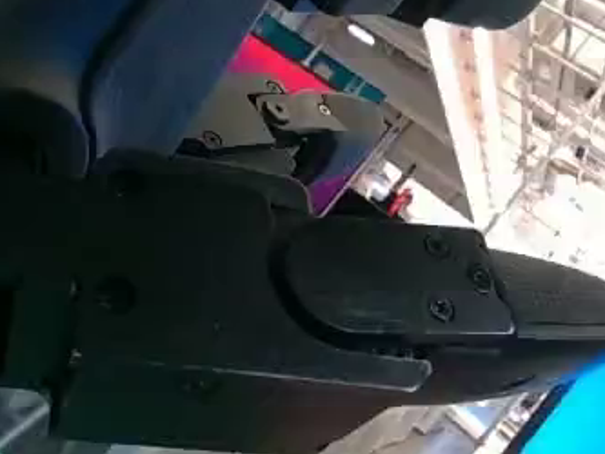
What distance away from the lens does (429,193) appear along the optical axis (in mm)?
4331

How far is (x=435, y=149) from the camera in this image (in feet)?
14.28

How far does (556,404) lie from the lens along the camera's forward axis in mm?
1084

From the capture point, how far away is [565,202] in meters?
4.48
